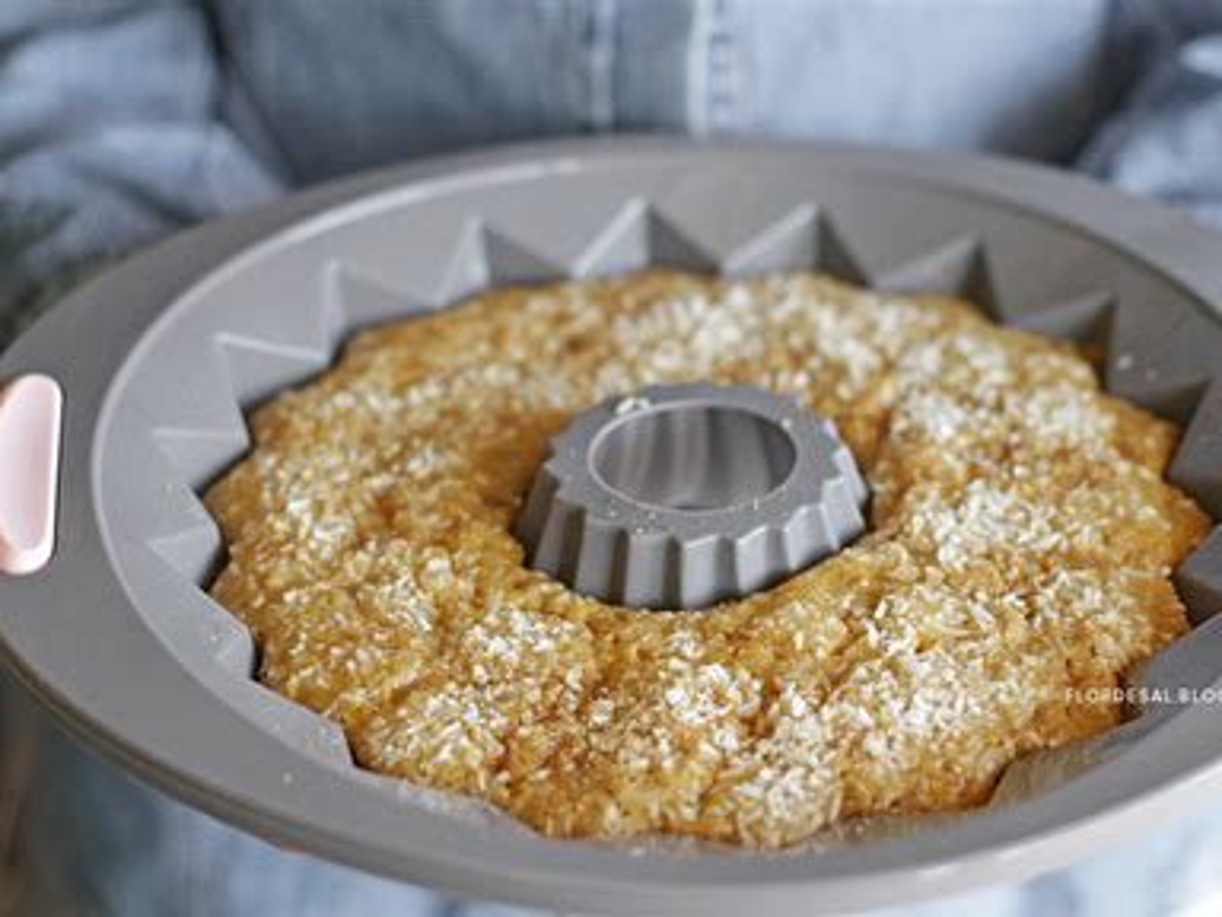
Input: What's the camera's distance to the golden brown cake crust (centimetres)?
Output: ~54.9cm
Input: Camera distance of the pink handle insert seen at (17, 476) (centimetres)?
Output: ~55.8cm
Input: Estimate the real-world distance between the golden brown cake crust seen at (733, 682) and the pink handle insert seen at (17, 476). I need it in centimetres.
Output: ~14.8cm
